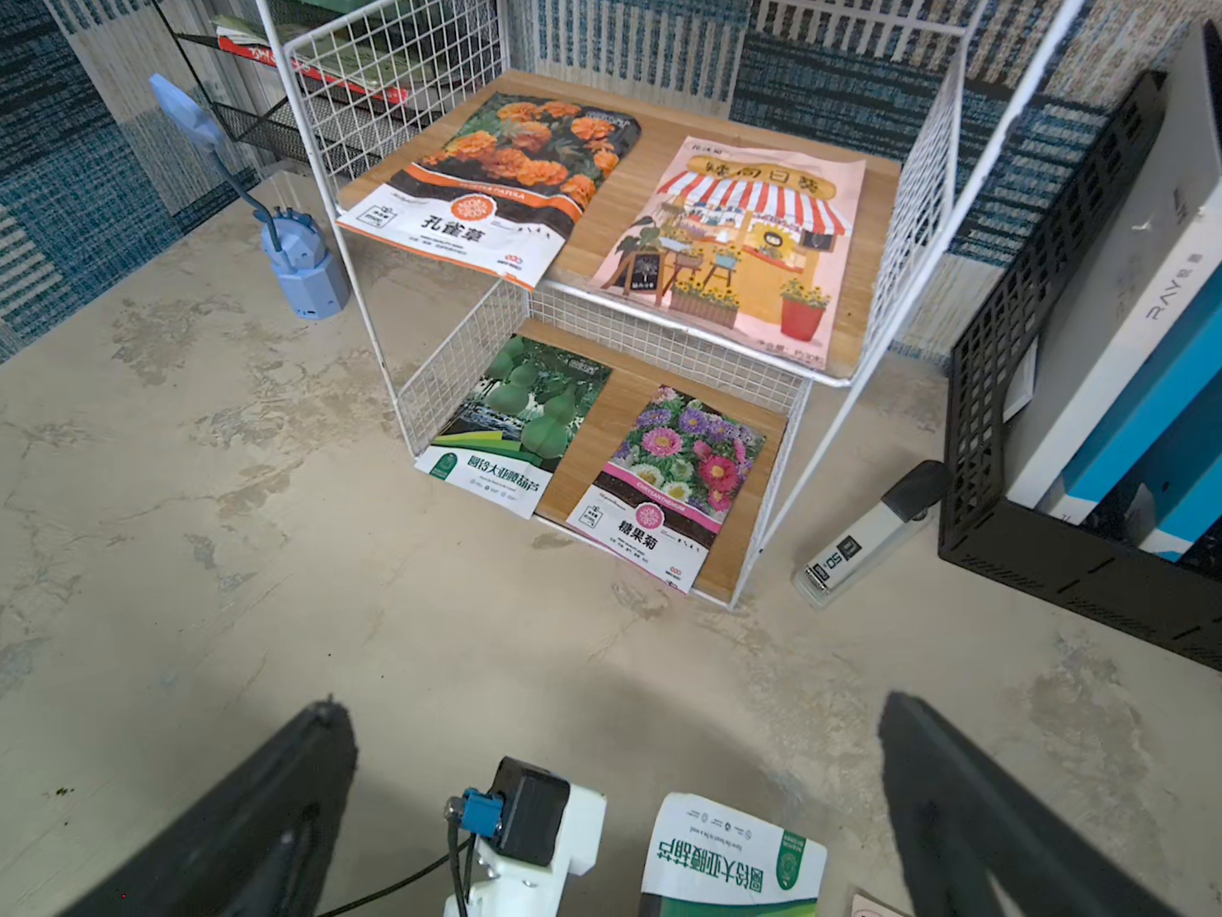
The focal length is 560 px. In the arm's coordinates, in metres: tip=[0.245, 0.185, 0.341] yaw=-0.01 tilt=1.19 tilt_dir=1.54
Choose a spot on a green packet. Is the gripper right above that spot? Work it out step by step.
Green packet: pixel (730, 867)
Going straight down, the gripper lands at: (582, 888)
Error right in the image ~ 0.092 m
Error up in the image ~ 0.011 m
Image right, in the arm's axes = (cos(yaw), sin(yaw)) = (cos(-0.01), sin(-0.01)) = (1.000, -0.010)
Image up, in the arm's axes = (-sin(yaw), cos(yaw)) = (0.010, 1.000)
Move = error right * image right + error up * image up = 0.092 * (1.000, -0.010) + 0.011 * (0.010, 1.000) = (0.092, 0.010) m
Target = tip + move = (0.245, 0.185) + (0.092, 0.010) = (0.337, 0.195) m
Length of the move = sqrt(0.092**2 + 0.010**2) = 0.093 m
Lined up (within 0.02 m)? 0.093 >= 0.02, so no
